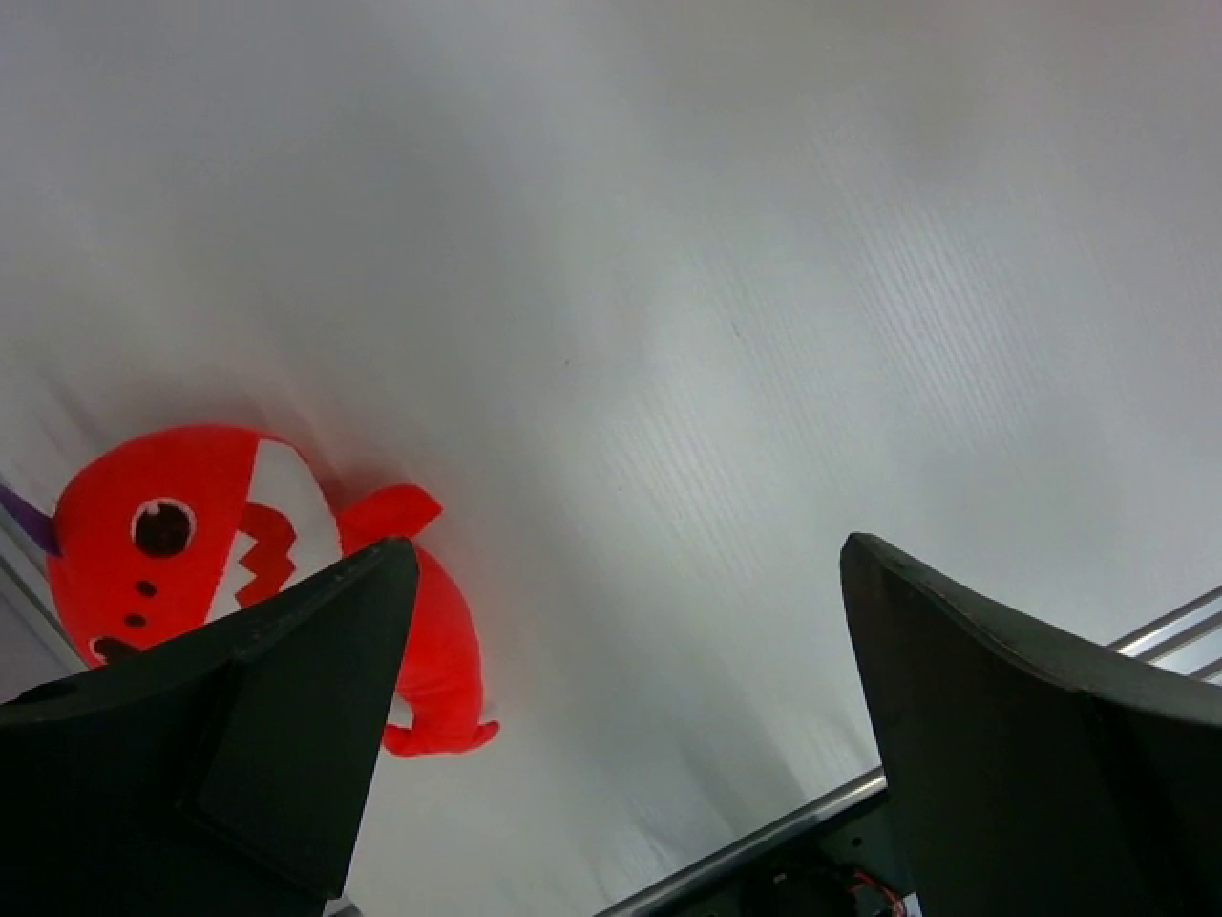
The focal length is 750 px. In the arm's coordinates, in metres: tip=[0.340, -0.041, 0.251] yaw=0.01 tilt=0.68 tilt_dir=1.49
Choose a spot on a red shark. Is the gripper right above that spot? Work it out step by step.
Red shark: at (188, 524)
Where the gripper would land: (598, 410)
Error right in the picture ≈ -0.161 m
Error up in the picture ≈ -0.030 m
Picture right, in the arm's axes = (cos(yaw), sin(yaw)) = (cos(0.01), sin(0.01)) = (1.000, 0.010)
Picture up, in the arm's axes = (-sin(yaw), cos(yaw)) = (-0.010, 1.000)
Move = error right × picture right + error up × picture up = -0.161 × (1.000, 0.010) + (-0.030) × (-0.010, 1.000) = (-0.161, -0.032) m
New position = tip + move = (0.340, -0.041) + (-0.161, -0.032) = (0.179, -0.073) m
Length of the move = √((-0.161)² + (-0.032)²) = 0.164 m
Lined up (within 0.02 m)? 0.164 ≥ 0.02, so no
